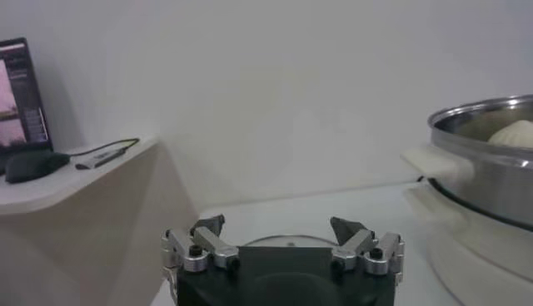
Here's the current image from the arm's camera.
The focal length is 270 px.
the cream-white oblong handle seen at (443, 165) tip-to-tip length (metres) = 0.076
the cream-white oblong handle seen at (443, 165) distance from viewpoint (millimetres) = 286
